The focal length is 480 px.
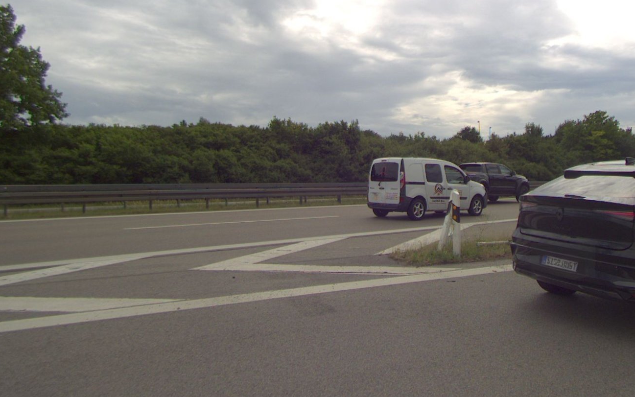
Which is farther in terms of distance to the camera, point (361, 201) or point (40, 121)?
point (40, 121)

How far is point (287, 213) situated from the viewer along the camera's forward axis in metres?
14.7

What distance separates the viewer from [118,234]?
10096mm

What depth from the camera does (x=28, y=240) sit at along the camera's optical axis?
9.42 m

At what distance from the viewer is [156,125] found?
40.0m

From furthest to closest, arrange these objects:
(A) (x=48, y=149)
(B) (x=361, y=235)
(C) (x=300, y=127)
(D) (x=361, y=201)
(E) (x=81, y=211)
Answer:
(C) (x=300, y=127) → (A) (x=48, y=149) → (E) (x=81, y=211) → (D) (x=361, y=201) → (B) (x=361, y=235)

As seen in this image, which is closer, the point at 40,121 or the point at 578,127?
the point at 40,121

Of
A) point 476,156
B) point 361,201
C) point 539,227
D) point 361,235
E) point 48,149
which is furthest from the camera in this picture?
point 476,156

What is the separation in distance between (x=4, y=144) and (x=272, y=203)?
2371 centimetres

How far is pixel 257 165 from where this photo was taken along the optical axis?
129 ft

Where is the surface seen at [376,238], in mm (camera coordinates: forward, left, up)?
(9472, -1165, -749)

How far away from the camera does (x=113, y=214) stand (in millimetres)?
14574

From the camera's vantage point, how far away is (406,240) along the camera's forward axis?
30.2 ft

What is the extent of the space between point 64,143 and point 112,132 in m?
4.06

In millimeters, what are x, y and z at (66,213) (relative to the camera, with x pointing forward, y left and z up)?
(14676, 7176, -395)

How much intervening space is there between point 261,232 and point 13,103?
31714 mm

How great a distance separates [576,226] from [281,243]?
236 inches

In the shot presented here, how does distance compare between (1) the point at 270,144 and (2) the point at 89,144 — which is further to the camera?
(1) the point at 270,144

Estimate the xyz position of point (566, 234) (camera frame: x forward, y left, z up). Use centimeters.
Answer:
(352, -188, -26)

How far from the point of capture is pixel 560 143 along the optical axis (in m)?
74.5

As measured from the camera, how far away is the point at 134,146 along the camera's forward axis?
3486 centimetres

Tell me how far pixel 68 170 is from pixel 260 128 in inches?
647

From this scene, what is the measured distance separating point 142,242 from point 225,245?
1578mm
